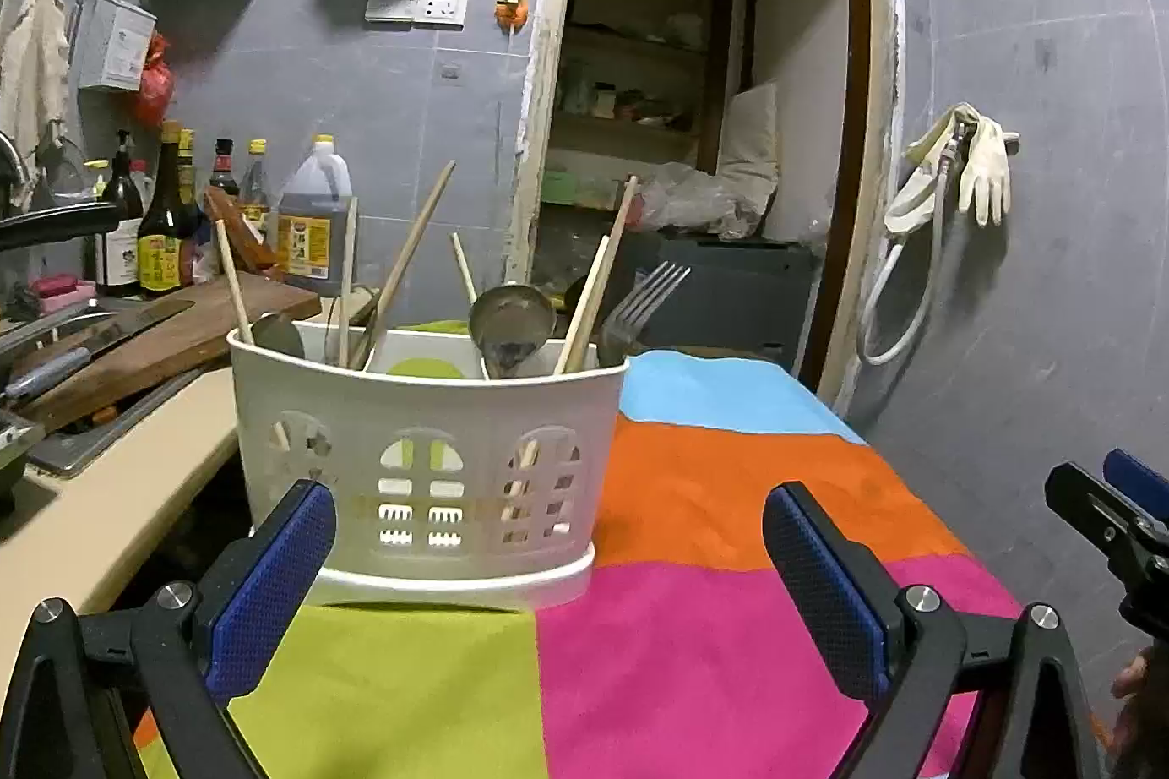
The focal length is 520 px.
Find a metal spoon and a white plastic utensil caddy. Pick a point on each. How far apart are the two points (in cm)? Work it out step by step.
Metal spoon: at (513, 321), depth ≈ 24.9 cm
White plastic utensil caddy: at (424, 469), depth ≈ 20.6 cm
Gap in the image plane ≈ 7.1 cm
Depth gap = 24.9 - 20.6 = 4.3 cm
Total distance = sqrt(gap in the image plane^2 + depth gap^2) = sqrt(7.1^2 + 4.3^2) = 8.3 cm
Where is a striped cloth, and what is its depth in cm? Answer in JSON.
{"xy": [711, 612], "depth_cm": 24.4}
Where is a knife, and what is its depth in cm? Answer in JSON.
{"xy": [125, 328], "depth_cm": 44.7}
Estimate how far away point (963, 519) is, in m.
0.679
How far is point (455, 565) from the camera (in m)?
0.222
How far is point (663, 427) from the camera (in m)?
0.452
